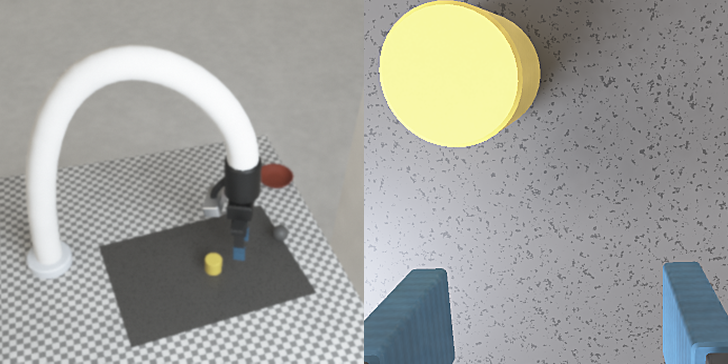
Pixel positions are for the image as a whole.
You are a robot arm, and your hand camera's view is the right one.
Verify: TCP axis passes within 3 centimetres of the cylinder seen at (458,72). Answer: No.
